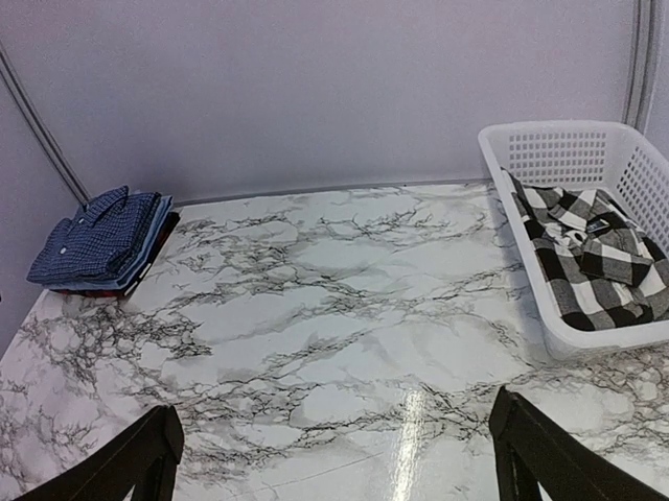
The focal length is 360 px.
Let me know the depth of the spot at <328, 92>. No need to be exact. Roughly 0.51 m.
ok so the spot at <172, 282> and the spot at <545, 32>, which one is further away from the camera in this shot The spot at <172, 282>, by depth.
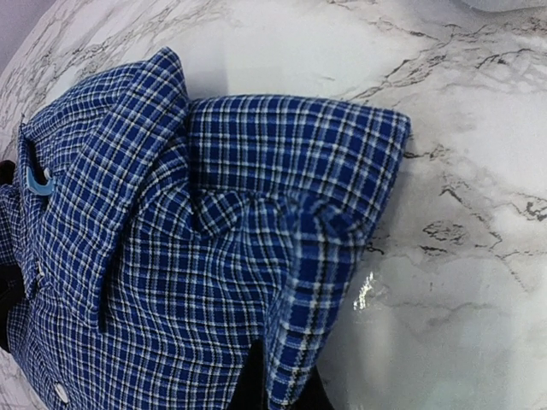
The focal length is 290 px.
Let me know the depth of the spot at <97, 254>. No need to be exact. Roughly 0.10 m.
